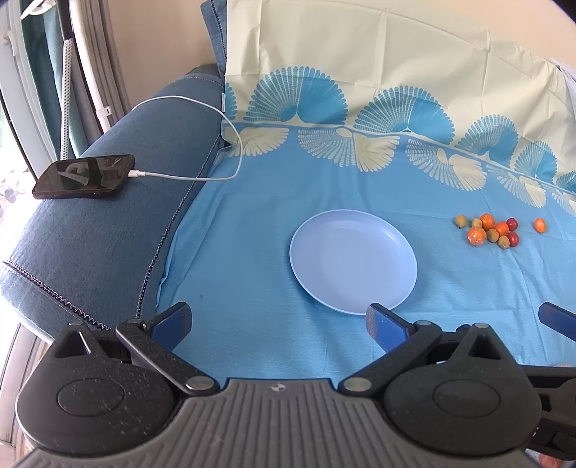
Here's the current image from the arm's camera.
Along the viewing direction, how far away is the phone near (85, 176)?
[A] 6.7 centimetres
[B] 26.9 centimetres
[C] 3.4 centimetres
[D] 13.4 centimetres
B
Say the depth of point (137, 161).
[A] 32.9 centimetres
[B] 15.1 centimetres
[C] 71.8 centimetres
A
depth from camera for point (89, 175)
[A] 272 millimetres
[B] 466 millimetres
A
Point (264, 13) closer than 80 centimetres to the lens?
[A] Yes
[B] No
A
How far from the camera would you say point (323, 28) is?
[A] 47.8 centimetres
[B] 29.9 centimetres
A
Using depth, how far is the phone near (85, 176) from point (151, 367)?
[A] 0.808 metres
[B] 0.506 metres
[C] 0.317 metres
C
